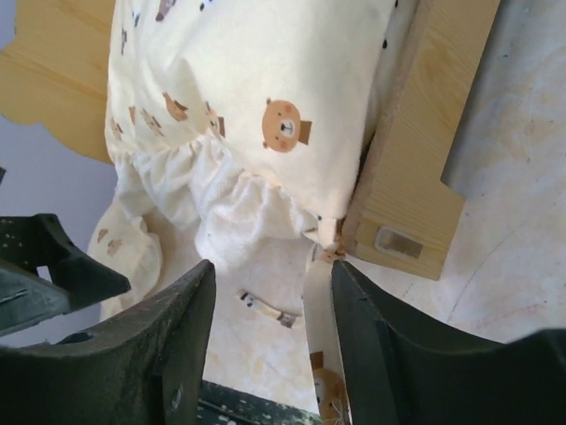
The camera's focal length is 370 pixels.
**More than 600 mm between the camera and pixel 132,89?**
Nope.

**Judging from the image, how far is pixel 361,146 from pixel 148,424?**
159 mm.

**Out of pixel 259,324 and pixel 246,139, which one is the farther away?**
Pixel 259,324.

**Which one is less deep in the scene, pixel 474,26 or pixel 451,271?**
Pixel 474,26.

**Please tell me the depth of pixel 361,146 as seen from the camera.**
193 mm.

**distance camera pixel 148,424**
73 mm.

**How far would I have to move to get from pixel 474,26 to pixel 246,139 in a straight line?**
153 mm.

